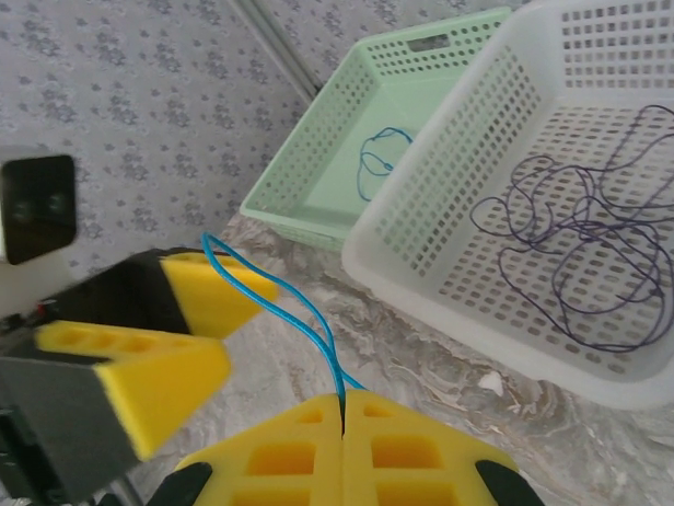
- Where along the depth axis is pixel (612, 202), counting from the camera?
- It's roughly 37.6 cm from the lens.
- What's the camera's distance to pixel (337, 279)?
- 52.2 cm, roughly.
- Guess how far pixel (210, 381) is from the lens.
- Estimated at 14.5 cm.
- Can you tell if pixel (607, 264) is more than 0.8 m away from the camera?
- No
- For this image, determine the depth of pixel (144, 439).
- About 13.2 cm.
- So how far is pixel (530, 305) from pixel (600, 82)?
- Close to 25.2 cm.
